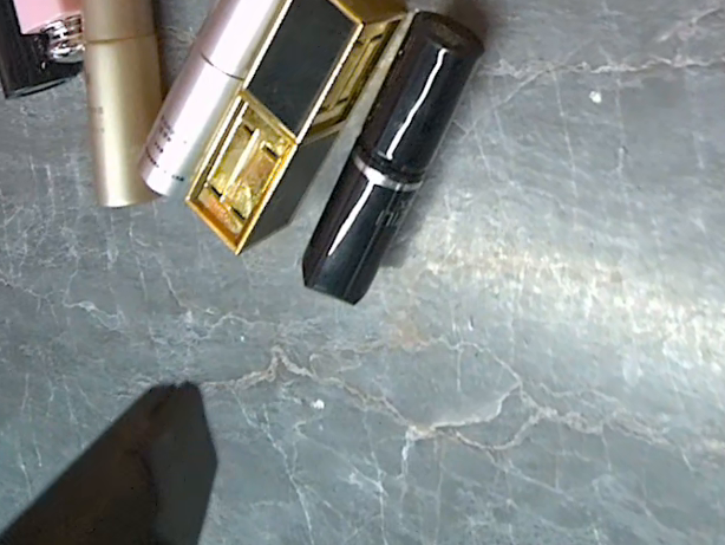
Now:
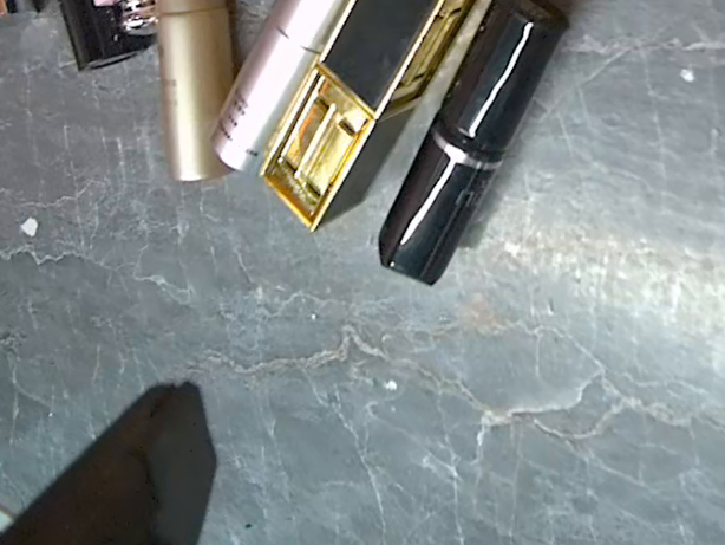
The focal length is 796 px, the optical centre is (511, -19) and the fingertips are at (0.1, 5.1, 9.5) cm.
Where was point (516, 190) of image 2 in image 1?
[437, 210]
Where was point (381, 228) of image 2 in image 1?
[306, 250]
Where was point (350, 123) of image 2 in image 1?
[273, 148]
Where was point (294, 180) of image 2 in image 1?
[219, 204]
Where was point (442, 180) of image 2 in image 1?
[361, 201]
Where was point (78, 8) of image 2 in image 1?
[5, 36]
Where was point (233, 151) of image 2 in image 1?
[159, 177]
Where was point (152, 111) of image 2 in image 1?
[81, 138]
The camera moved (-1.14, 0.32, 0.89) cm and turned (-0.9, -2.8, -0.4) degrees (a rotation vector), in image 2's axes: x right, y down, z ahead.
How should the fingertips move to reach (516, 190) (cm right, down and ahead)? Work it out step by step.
In image 1: (437, 210)
Lens distortion: small
Corrected for the turn = (437, 210) rotated by (0.9, 2.8, 0.4) degrees = (475, 195)
Shift in x = 475 - 516 = -41 px
Pixels from centre = 475 - 511 = -36 px
Depth = (focal length · move right - pixels from centre · move ahead) / shift = (796 · (-1.14) - (-36) · 0.89) / (-41) = (-907.44 - (-32.04)) / (-41) = -875.4 / (-41) = 21.4 cm
Right of the camera ≈ 0.1 cm
Down from the camera ≈ 5.2 cm
From the fingertips = (right, down, depth) - fingertips = (0.1, 5.2, 21.4) - (0.1, 5.1, 9.5) = (0.0, 0.1, 11.9) cm
Would closing now pinch that exact spot? no
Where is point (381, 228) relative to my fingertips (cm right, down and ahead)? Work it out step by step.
In image 1: (306, 250)
Lens distortion: small
Corrected for the turn = (306, 250) rotated by (0.9, 2.8, 0.4) degrees = (346, 232)
Shift in x = 346 - 381 = -35 px
Pixels from centre = 346 - 511 = -165 px
Depth = (focal length · move right - pixels from centre · move ahead) / shift = (796 · (-1.14) - (-165) · 0.89) / (-35) = (-907.44 - (-146.85)) / (-35) = -760.59 / (-35) = 21.7 cm
Right of the camera ≈ -3.5 cm
Down from the camera ≈ 6.3 cm
From the fingertips = (right, down, depth) - fingertips = (-3.5, 6.3, 21.7) - (0.1, 5.1, 9.5) = (-3.6, 1.2, 12.2) cm
Would closing now pinch that exact spot? no
